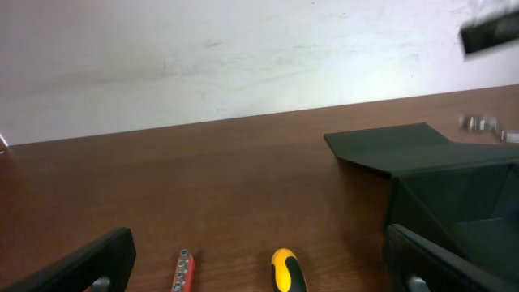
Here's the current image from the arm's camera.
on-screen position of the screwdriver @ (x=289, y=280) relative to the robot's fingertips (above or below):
Below.
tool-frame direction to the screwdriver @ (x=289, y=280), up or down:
Down.
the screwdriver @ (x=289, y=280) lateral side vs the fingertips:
Right.
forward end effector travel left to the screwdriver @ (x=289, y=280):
9 cm.
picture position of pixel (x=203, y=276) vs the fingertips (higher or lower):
Lower.
